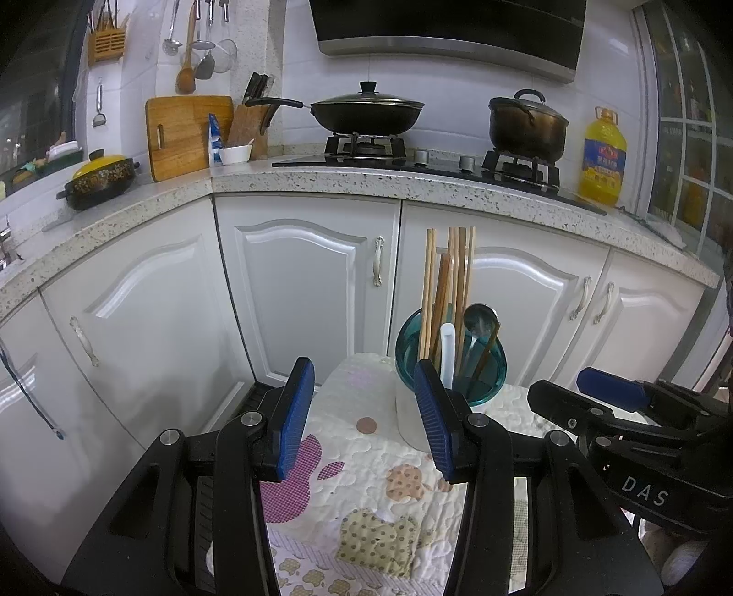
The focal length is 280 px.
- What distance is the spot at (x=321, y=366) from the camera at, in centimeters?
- ~78.7 cm
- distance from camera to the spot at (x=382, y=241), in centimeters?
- ~53.2 cm
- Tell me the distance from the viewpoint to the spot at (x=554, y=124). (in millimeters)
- ~468 mm
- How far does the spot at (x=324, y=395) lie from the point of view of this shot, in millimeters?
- ~376 mm
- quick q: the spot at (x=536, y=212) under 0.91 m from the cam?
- yes
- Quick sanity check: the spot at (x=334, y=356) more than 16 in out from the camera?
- yes
